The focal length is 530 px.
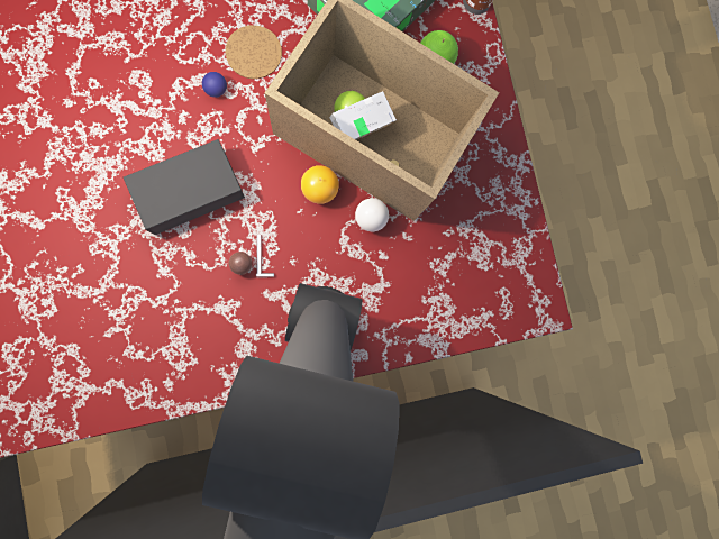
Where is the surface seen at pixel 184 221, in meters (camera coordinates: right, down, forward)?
(-0.304, -0.083, 0.925)

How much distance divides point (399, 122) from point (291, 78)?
23.8 cm

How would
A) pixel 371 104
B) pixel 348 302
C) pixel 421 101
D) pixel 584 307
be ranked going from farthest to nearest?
pixel 584 307 → pixel 421 101 → pixel 371 104 → pixel 348 302

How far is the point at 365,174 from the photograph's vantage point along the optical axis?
879mm

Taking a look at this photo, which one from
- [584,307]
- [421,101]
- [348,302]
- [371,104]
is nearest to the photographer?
[348,302]

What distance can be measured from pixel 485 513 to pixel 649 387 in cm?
69.7

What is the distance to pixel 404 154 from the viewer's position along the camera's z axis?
0.977m

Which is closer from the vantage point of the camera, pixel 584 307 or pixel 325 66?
pixel 325 66

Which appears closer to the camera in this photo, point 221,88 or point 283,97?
point 283,97

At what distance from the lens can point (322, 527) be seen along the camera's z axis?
299mm

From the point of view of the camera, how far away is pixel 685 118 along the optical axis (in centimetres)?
191.4

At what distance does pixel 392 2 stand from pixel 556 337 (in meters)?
1.250

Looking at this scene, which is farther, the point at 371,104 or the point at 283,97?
the point at 371,104

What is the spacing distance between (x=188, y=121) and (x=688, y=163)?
5.767ft

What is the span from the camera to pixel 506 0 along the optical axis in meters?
1.903

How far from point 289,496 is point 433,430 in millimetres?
1050

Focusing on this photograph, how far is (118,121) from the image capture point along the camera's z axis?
0.941 m

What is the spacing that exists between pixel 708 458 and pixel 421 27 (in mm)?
1708

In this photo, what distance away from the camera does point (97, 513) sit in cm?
117.5

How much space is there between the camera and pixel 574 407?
69.58 inches

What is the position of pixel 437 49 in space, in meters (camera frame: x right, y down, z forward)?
(0.138, -0.388, 0.939)

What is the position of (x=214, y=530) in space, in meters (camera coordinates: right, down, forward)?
(-0.248, 0.445, 0.907)

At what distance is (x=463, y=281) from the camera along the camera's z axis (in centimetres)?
96.4
